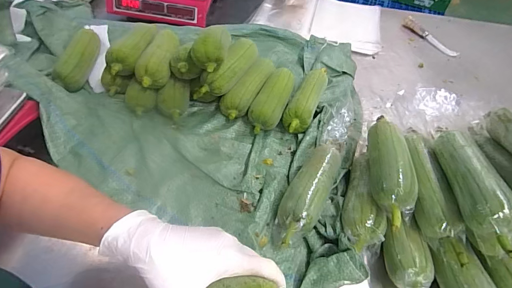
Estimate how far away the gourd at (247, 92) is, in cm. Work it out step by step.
Opposite edges: (272, 62), (223, 114)
Real size ≈ 16.3 cm
Apparent size = √((272 - 223)² + (114 - 62)²) = 71 px
Focal length ≈ 300 px
Distance from the camera = focal length · real size / apparent size = 300 · 16.3 / 71 = 68.9 cm
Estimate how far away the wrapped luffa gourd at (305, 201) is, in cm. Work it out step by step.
Opposite edges: (331, 145), (281, 245)
Real size ≈ 19.6 cm
Apparent size = √((331 - 281)² + (245 - 145)²) = 112 px
Distance from the camera = focal length · real size / apparent size = 300 · 19.6 / 112 = 52.5 cm
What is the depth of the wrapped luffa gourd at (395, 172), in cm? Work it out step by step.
Opposite edges: (378, 118), (400, 226)
Real size ≈ 18.2 cm
Apparent size = √((400 - 378)² + (226 - 118)²) = 110 px
Distance from the camera = focal length · real size / apparent size = 300 · 18.2 / 110 = 49.6 cm
